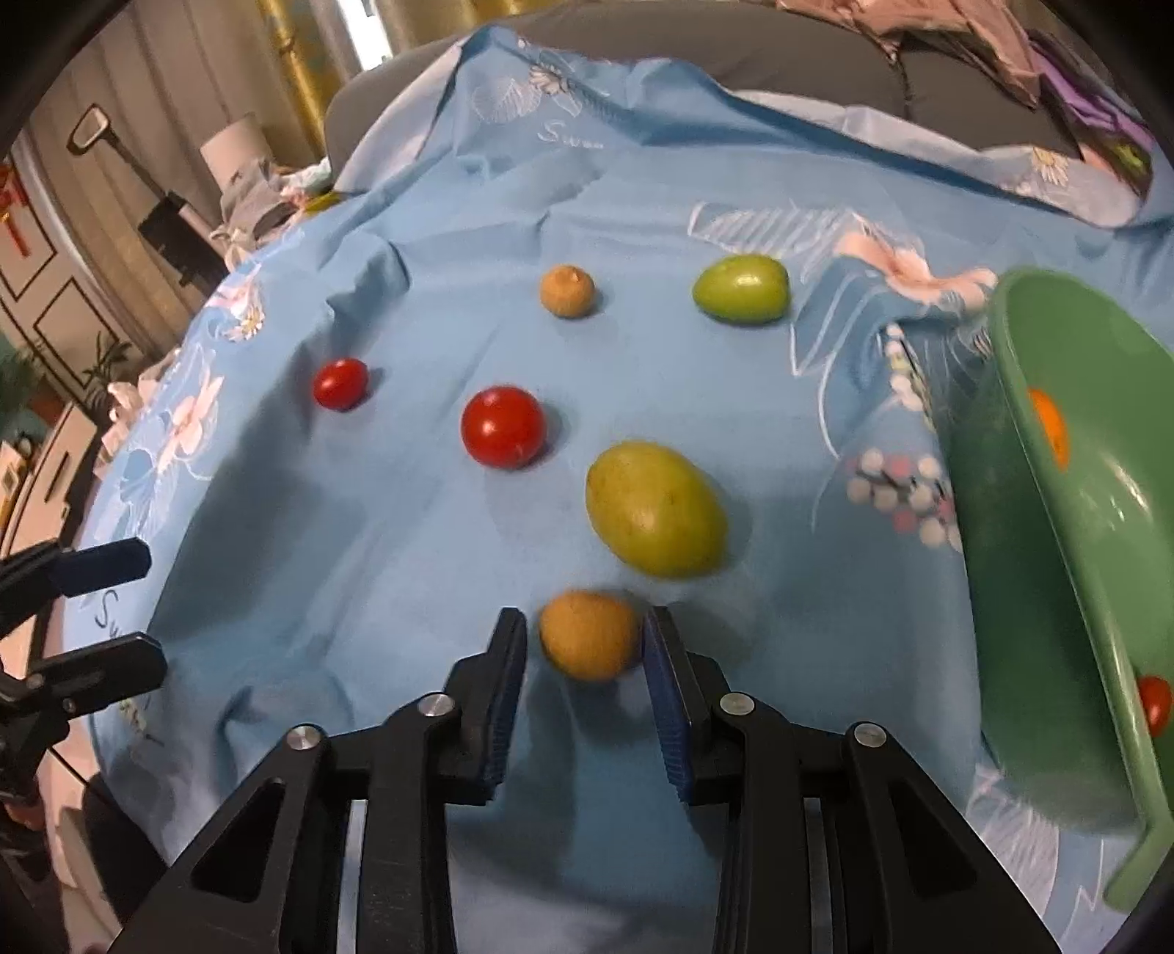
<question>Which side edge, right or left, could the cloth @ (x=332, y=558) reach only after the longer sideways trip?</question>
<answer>right</answer>
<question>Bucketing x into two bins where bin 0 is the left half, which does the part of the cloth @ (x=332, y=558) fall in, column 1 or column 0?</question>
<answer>column 0</answer>
